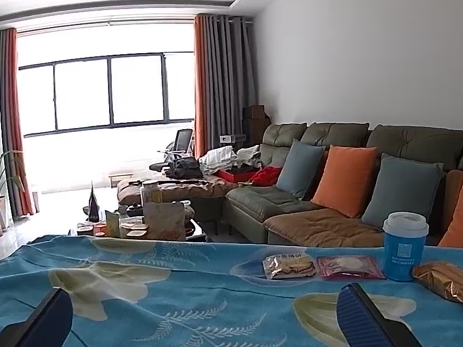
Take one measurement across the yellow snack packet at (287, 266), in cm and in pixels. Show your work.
True size ≈ 6.2 cm
Edges: (263, 268), (314, 264)
Size in pixels = sqrt((314 - 263)^2 + (268 - 264)^2) = 51 px
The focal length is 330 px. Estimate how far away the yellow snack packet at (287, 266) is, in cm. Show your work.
Distance = focal length * true size / size in pixels = 330 * 6.2 / 51 = 40.1 cm
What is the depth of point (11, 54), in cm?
299.5
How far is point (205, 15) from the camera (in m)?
3.446
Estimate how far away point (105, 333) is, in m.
0.273
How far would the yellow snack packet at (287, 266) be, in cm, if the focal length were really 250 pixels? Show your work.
Distance = focal length * true size / size in pixels = 250 * 6.2 / 51 = 30.4 cm
